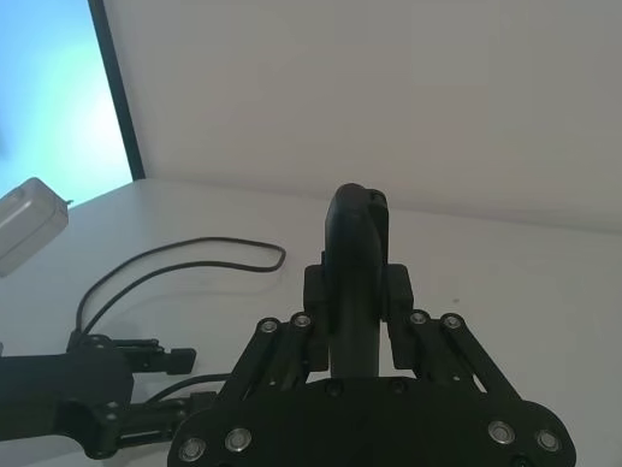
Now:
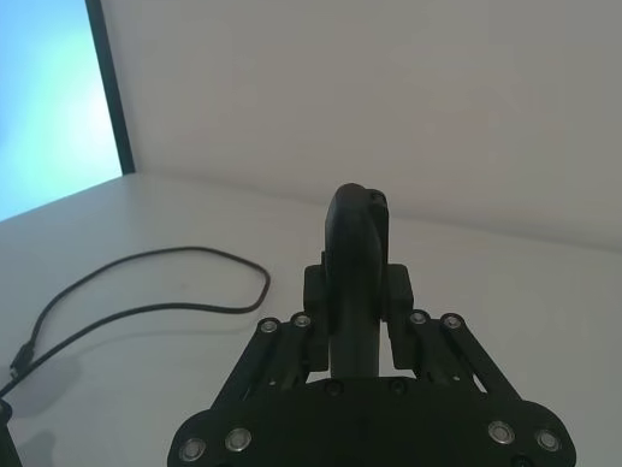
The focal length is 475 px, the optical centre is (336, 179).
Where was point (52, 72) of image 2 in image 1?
[58, 79]
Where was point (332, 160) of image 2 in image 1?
[337, 151]
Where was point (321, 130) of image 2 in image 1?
[325, 123]
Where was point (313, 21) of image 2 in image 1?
[313, 17]
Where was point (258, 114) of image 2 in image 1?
[263, 110]
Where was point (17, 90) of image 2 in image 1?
[24, 99]
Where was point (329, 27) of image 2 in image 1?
[328, 22]
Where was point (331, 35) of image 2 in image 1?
[331, 30]
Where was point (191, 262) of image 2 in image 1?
[209, 254]
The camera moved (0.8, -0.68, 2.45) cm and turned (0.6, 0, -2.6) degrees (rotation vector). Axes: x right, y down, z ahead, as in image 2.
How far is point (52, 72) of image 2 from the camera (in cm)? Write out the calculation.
In image 1: (58, 79)
Lens distortion: small
With the camera's turn undone = (58, 79) rotated by (-0.6, 0, 2.6) degrees = (63, 72)
Disparity in x = 63 - 52 = 11 px
Pixels from centre = 63 - 336 = -273 px
Depth = (focal length * move right - pixels from centre * move ahead) / disparity = (475 * 0.8 - (-273) * 2.45) / 11 = (380 - (-668.85)) / 11 = 1048.85 / 11 = 95.3 cm
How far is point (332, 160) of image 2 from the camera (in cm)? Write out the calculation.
In image 1: (337, 151)
Lens distortion: small
With the camera's turn undone = (337, 151) rotated by (-0.6, 0, 2.6) degrees = (338, 156)
Disparity in x = 338 - 332 = 6 px, too small to triangulate
Depth by eye: about 66.4 cm
